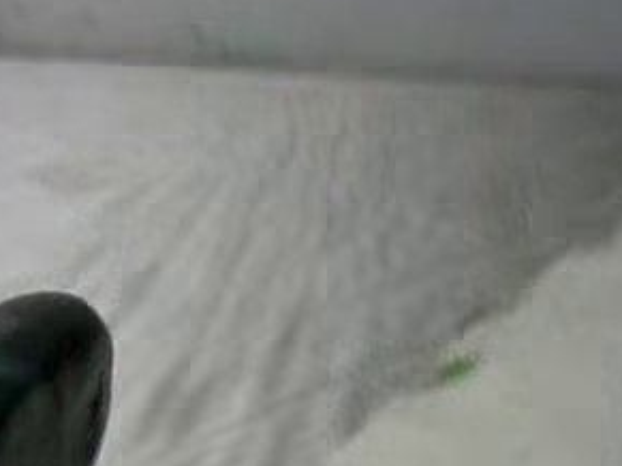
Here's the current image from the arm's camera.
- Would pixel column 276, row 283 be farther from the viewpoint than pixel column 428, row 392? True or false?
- true
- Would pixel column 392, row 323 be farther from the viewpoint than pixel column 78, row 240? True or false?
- false
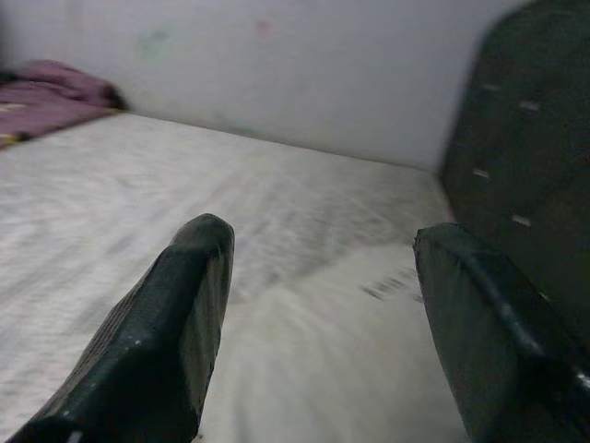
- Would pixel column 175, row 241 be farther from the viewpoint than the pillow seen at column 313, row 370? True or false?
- false
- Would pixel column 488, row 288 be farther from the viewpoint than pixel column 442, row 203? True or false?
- false
